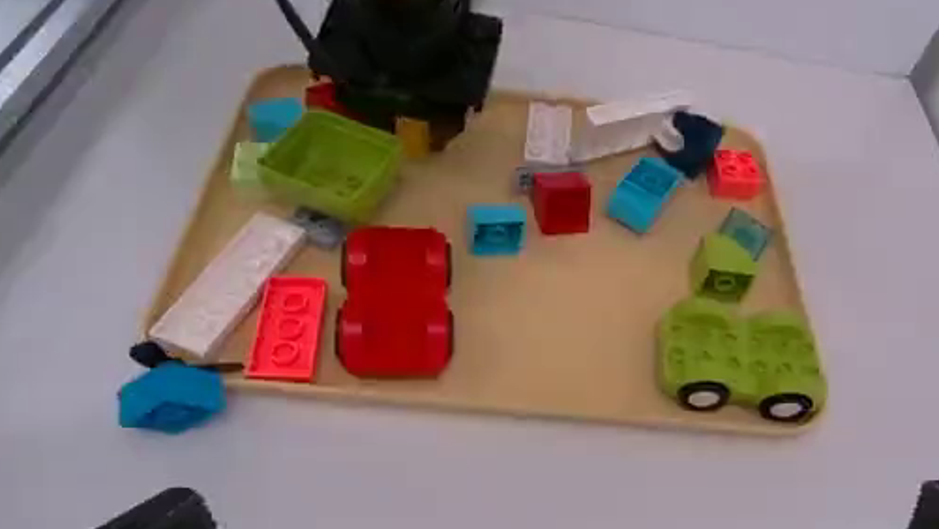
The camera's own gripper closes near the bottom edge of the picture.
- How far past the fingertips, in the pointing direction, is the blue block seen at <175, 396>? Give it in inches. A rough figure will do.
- 8 in.
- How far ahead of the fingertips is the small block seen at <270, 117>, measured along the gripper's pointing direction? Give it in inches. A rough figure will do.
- 15 in.
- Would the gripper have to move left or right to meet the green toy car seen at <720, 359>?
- Right.
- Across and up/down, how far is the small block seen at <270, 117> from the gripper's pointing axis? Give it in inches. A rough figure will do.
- 7 in to the left, 2 in down.
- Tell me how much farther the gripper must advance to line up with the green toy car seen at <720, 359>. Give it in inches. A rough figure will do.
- 11 in.
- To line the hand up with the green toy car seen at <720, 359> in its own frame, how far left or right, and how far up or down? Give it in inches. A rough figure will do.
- 3 in to the right, 6 in down.
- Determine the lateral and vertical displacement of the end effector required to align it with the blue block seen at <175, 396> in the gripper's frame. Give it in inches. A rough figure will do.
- 7 in to the left, 5 in down.
